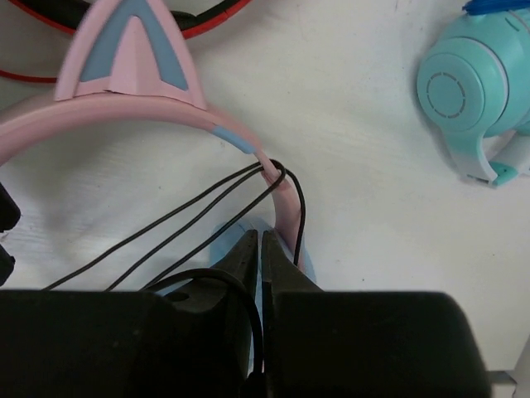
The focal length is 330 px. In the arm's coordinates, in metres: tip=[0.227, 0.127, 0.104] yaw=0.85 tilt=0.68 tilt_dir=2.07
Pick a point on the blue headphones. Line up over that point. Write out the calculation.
Blue headphones: pixel (474, 75)
Going straight down, the gripper lands at: (230, 193)
Offset right in the image ≈ 0.145 m
Offset up in the image ≈ 0.080 m
Image right, in the arm's axes = (cos(yaw), sin(yaw)) = (cos(0.85), sin(0.85)) = (0.660, 0.751)
Image up, in the arm's axes = (-sin(yaw), cos(yaw)) = (-0.751, 0.660)
Move = offset right * image right + offset up * image up = 0.145 * (0.660, 0.751) + 0.080 * (-0.751, 0.660) = (0.036, 0.162) m
Goal = tip + move = (0.227, 0.127) + (0.036, 0.162) = (0.263, 0.289) m
Length of the move = sqrt(0.036^2 + 0.162^2) = 0.166 m
Lined up to begin with (within 0.02 m)? 0.166 >= 0.02, so no
